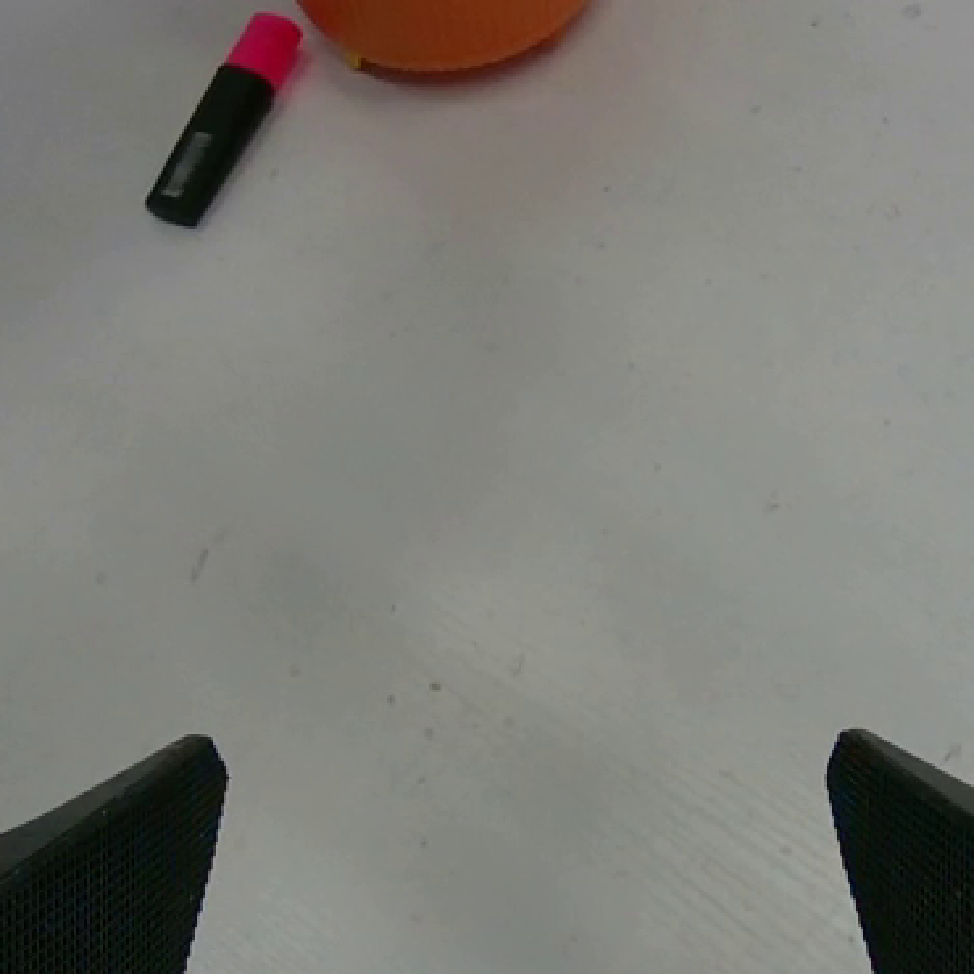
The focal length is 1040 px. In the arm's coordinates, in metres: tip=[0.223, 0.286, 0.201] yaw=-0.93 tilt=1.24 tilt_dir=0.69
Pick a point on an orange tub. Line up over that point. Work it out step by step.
Orange tub: at (411, 17)
Where the gripper would land: (604, 881)
Gap right in the picture ≈ -0.065 m
Gap up in the picture ≈ 0.321 m
Picture right, in the arm's axes = (cos(yaw), sin(yaw)) = (cos(-0.93), sin(-0.93)) = (0.598, -0.802)
Picture up, in the arm's axes = (-sin(yaw), cos(yaw)) = (0.802, 0.598)
Move = gap right × picture right + gap up × picture up = -0.065 × (0.598, -0.802) + 0.321 × (0.802, 0.598) = (0.219, 0.244) m
Target = tip + move = (0.223, 0.286) + (0.219, 0.244) = (0.442, 0.530) m
Distance to move = √(0.219² + 0.244²) = 0.328 m
Already lined up (within 0.02 m)? 0.328 ≥ 0.02, so no
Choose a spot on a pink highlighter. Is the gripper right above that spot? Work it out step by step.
Pink highlighter: at (235, 106)
Where the gripper would land: (604, 881)
Gap right in the picture ≈ -0.148 m
Gap up in the picture ≈ 0.316 m
Picture right, in the arm's axes = (cos(yaw), sin(yaw)) = (cos(-0.93), sin(-0.93)) = (0.598, -0.802)
Picture up, in the arm's axes = (-sin(yaw), cos(yaw)) = (0.802, 0.598)
Move = gap right × picture right + gap up × picture up = -0.148 × (0.598, -0.802) + 0.316 × (0.802, 0.598) = (0.165, 0.308) m
Target = tip + move = (0.223, 0.286) + (0.165, 0.308) = (0.388, 0.594) m
Distance to move = √(0.165² + 0.308²) = 0.349 m
Lined up (within 0.02 m)? 0.349 ≥ 0.02, so no
